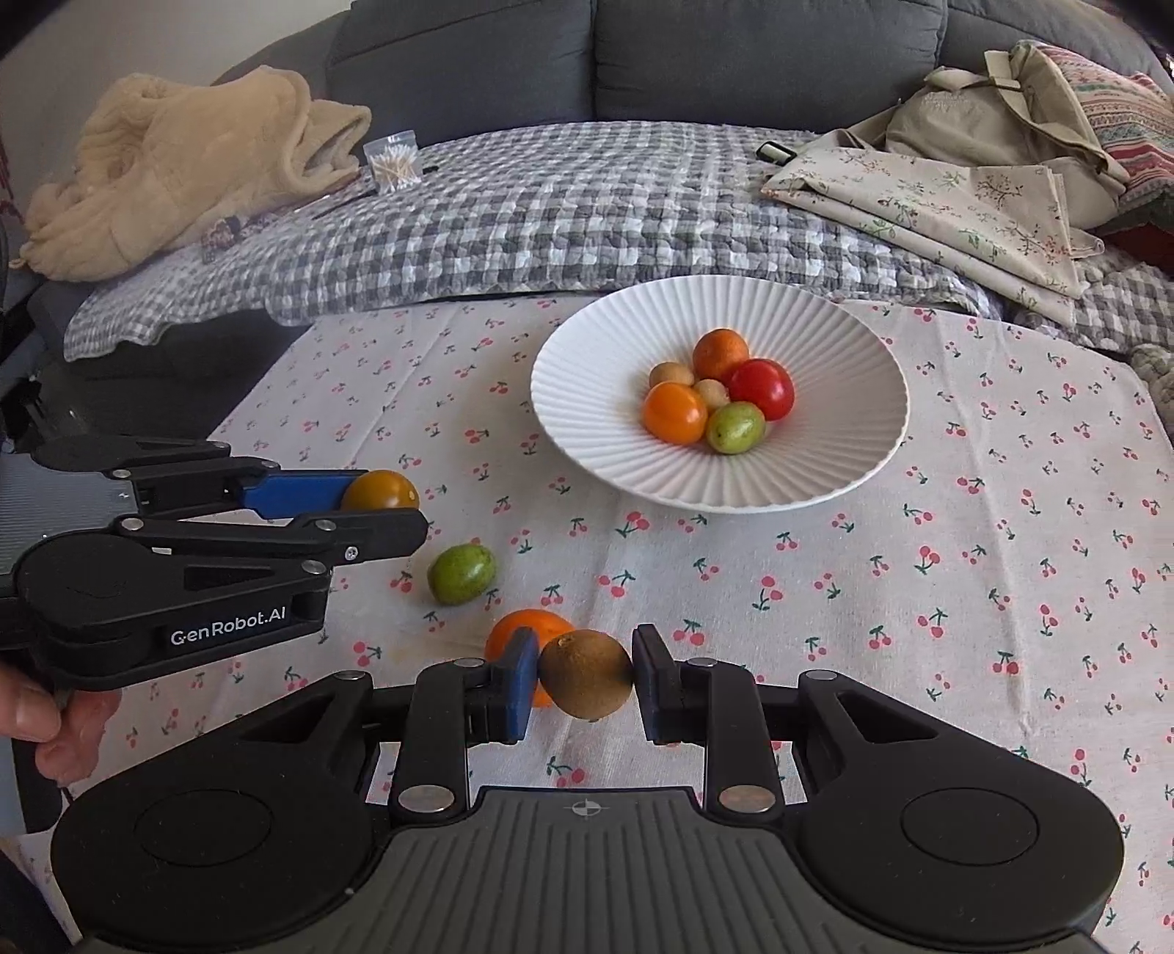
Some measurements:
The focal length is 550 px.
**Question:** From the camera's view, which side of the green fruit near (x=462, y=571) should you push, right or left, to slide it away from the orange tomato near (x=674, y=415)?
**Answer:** right

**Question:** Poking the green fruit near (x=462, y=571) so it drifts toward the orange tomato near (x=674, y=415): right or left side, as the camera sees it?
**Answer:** left

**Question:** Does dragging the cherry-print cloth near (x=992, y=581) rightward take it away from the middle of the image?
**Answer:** yes

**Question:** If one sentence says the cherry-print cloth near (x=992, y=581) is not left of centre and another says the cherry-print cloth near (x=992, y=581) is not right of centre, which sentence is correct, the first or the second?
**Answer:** the first

